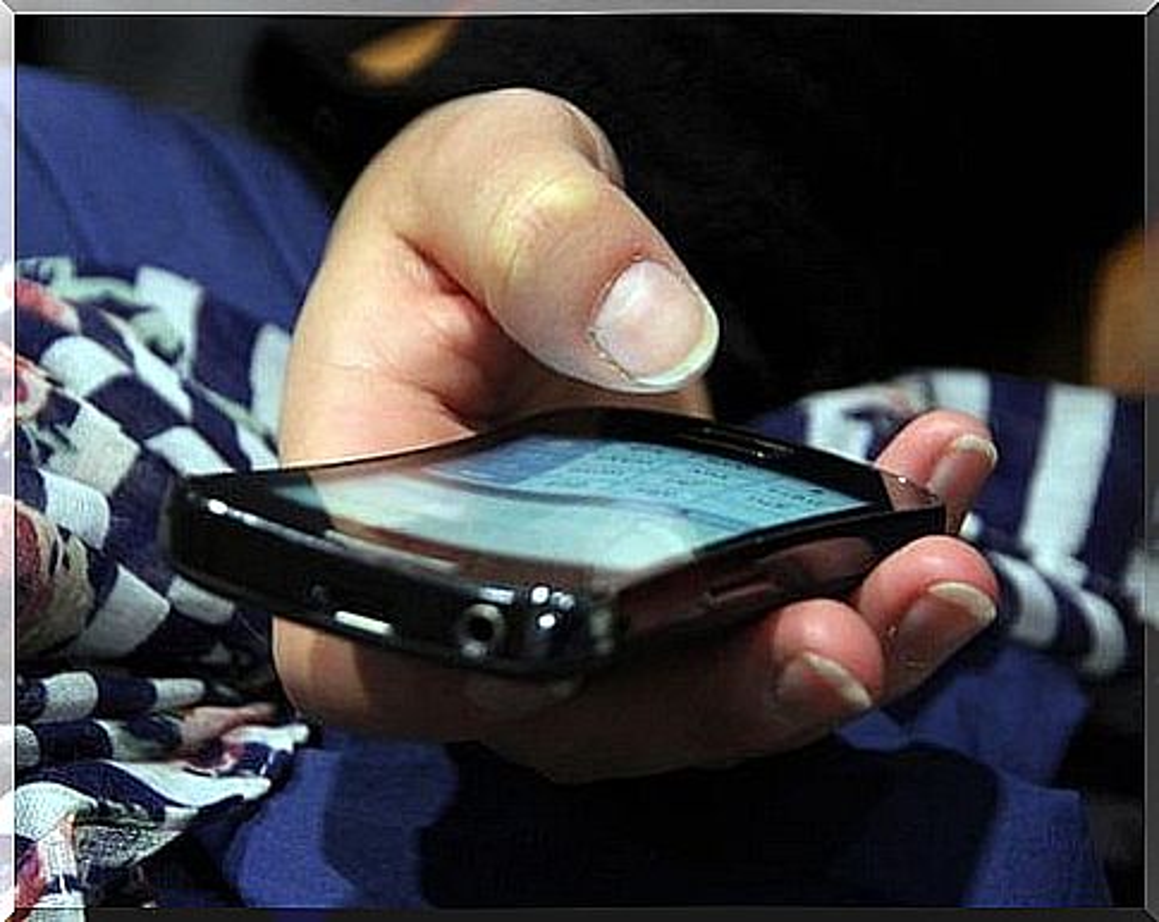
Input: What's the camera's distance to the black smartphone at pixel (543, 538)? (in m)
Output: roughly 0.46m
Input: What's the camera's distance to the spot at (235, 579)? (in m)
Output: roughly 0.45m
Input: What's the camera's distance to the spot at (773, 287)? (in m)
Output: roughly 0.64m
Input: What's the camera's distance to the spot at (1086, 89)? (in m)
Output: roughly 0.65m
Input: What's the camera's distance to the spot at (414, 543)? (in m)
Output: roughly 0.45m
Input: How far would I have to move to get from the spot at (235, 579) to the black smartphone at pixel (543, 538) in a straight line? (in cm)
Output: roughly 4cm
